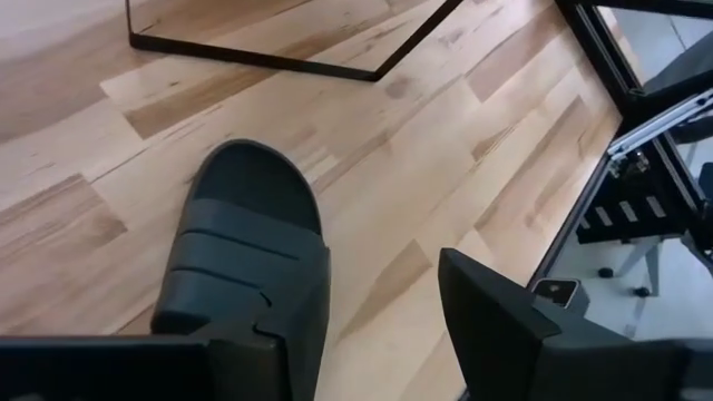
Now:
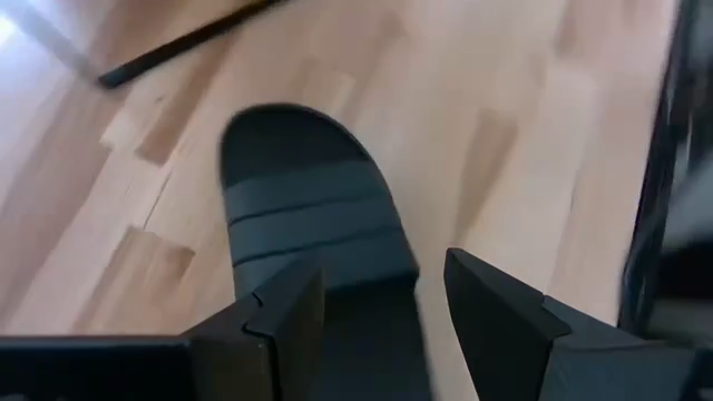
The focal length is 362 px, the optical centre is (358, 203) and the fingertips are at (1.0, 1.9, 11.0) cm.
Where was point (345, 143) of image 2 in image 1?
[309, 210]
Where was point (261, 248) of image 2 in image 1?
[207, 266]
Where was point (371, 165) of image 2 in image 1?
[320, 239]
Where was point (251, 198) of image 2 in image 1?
[216, 218]
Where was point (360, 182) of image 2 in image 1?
[306, 249]
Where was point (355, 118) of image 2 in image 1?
[322, 193]
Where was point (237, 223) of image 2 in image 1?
[195, 233]
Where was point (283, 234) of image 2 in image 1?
[230, 262]
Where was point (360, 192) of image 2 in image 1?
[303, 257]
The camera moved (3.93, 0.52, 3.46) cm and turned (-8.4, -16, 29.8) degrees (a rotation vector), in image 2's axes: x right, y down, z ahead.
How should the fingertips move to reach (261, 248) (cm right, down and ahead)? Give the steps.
In image 1: (207, 266)
Lens distortion: small
With the camera's turn undone = (207, 266) rotated by (8.4, 16, -29.8) degrees = (347, 249)
Shift in x = 347 − 261 = 86 px
Pixels from centre = 347 − 358 = -11 px
Depth = (focal length × move right − pixels from centre × move ahead) / shift = (362 × 3.93 − (-11) × 3.46) / 86 = (1422.66 − (-38.06)) / 86 = 1460.72 / 86 = 17.0 cm
Right of the camera = (x − centre x) × depth / focal length = (261 − 358) × 17.0 / 362 = -4.6 cm
Down from the camera = (y − centre y) × depth / focal length = (248 − 203) × 17.0 / 362 = 2.1 cm
From the fingertips = (right, down, depth) − fingertips = (-4.6, 2.1, 17.0) − (1.0, 1.9, 11.0) = (-5.6, 0.2, 6.0) cm
Would the fingertips close on that exact spot? no
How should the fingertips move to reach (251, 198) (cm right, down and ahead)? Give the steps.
In image 1: (216, 218)
Lens distortion: small
With the camera's turn undone = (216, 218) rotated by (8.4, 16, -29.8) degrees = (331, 207)
Shift in x = 331 − 251 = 80 px
Pixels from centre = 331 − 358 = -27 px
Depth = (focal length × move right − pixels from centre × move ahead) / shift = (362 × 3.93 − (-27) × 3.46) / 80 = (1422.66 − (-93.42)) / 80 = 1516.08 / 80 = 19.0 cm
Right of the camera = (x − centre x) × depth / focal length = (251 − 358) × 19.0 / 362 = -5.6 cm
Down from the camera = (y − centre y) × depth / focal length = (198 − 203) × 19.0 / 362 = -0.3 cm
From the fingertips = (right, down, depth) − fingertips = (-5.6, -0.3, 19.0) − (1.0, 1.9, 11.0) = (-6.6, -2.2, 8.0) cm
Would the fingertips close on that exact spot? no
